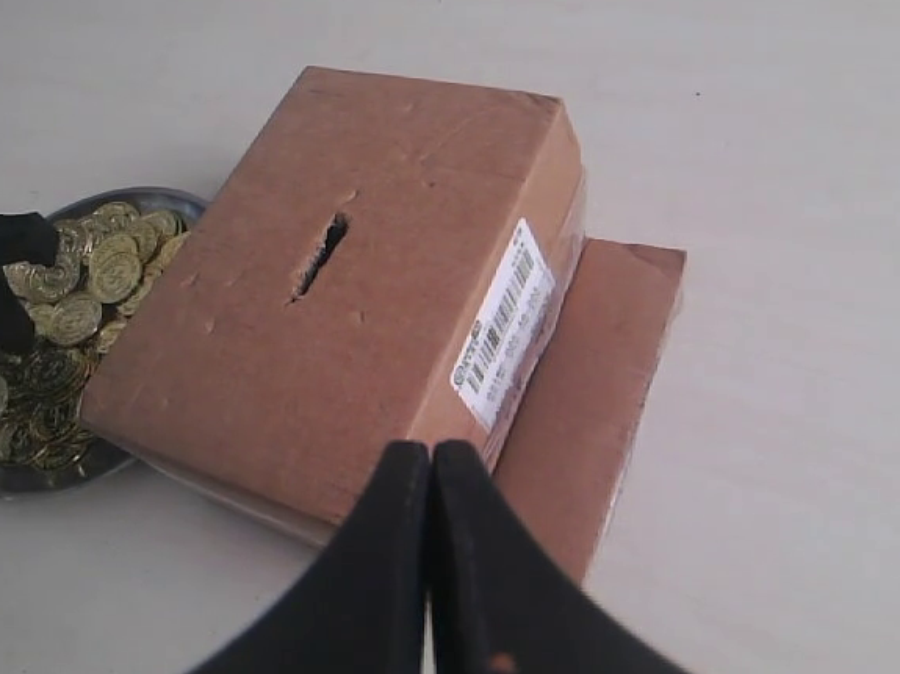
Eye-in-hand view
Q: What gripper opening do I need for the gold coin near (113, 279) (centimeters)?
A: My estimate is 3 centimetres.
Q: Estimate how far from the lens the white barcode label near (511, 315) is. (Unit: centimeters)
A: I'd estimate 30 centimetres.
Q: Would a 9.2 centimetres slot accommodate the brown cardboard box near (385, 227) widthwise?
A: no
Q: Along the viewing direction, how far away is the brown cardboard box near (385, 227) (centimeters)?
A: Roughly 31 centimetres from the viewpoint.
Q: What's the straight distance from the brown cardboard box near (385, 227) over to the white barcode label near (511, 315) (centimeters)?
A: 6 centimetres
